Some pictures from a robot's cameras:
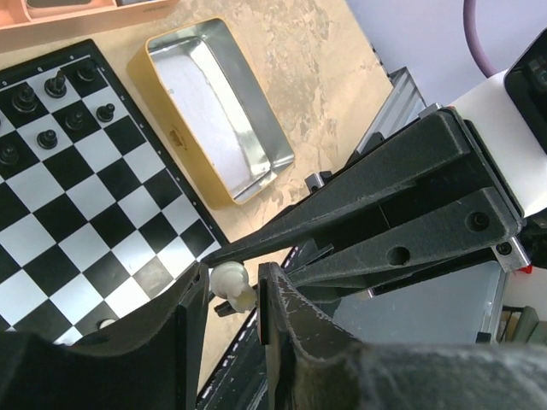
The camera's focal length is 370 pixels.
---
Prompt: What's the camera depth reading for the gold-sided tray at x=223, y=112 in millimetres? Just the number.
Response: 448

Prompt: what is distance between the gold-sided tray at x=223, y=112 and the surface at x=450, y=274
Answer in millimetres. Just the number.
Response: 576

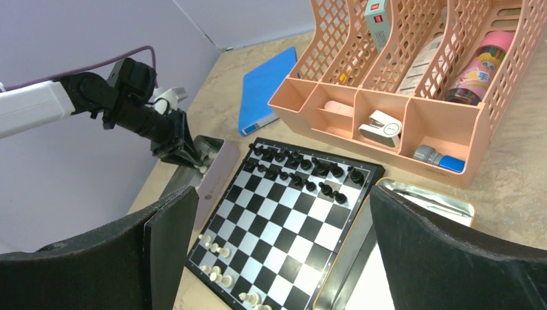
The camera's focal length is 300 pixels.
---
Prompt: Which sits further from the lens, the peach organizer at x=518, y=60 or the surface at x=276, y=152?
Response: surface at x=276, y=152

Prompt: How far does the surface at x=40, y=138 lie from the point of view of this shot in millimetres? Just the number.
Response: 674

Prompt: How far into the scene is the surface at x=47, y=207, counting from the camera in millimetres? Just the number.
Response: 690

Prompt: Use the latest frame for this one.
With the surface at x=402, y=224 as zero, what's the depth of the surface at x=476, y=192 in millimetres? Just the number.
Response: 241

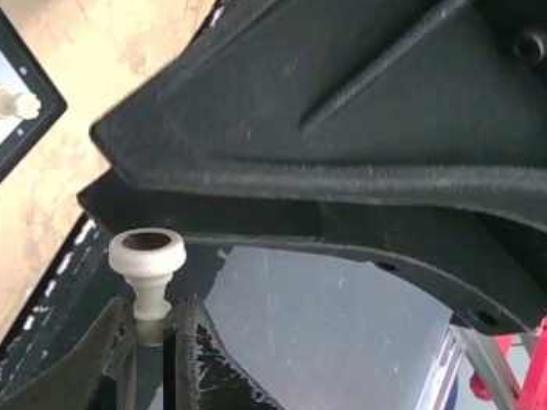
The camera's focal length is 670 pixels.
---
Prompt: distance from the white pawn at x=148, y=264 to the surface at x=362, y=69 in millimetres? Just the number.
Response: 54

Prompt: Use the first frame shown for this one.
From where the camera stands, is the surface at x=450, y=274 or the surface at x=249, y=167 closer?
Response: surface at x=249, y=167

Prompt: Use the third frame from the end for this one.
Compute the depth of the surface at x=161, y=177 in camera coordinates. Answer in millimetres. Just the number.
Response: 372

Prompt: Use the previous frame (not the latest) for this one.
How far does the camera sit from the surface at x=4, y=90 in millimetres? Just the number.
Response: 430

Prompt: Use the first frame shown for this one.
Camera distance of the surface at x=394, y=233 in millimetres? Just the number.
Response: 155

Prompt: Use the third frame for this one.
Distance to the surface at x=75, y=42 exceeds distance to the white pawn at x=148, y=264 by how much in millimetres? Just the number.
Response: 204

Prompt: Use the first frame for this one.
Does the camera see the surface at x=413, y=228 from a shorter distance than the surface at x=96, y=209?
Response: Yes

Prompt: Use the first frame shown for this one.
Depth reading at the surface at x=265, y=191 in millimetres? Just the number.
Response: 480

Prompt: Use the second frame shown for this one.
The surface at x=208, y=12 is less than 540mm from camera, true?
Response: No

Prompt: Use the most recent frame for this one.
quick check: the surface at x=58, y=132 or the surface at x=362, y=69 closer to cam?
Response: surface at x=362, y=69

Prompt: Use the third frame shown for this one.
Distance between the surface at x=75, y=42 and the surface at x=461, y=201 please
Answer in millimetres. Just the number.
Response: 263

